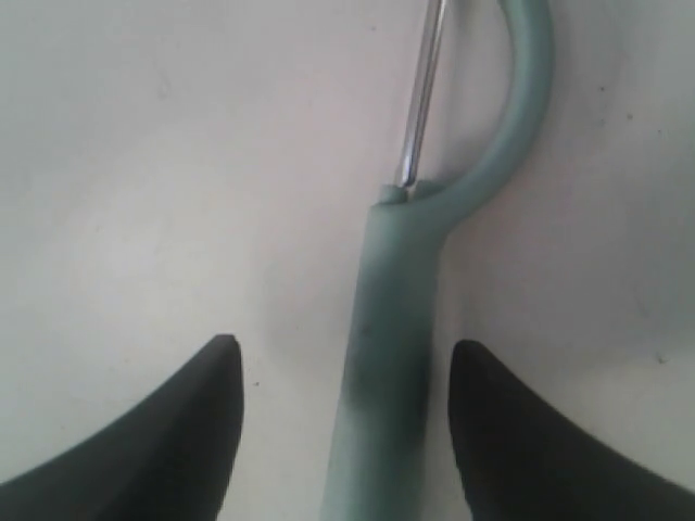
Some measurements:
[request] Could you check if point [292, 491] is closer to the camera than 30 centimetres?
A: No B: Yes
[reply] B
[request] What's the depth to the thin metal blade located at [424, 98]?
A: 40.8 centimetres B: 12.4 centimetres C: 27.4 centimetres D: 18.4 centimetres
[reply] B
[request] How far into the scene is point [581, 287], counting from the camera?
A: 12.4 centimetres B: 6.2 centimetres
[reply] A
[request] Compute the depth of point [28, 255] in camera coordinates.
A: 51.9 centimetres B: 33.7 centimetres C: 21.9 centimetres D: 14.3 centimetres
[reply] D
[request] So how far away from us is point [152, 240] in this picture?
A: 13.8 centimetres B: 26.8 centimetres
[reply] A
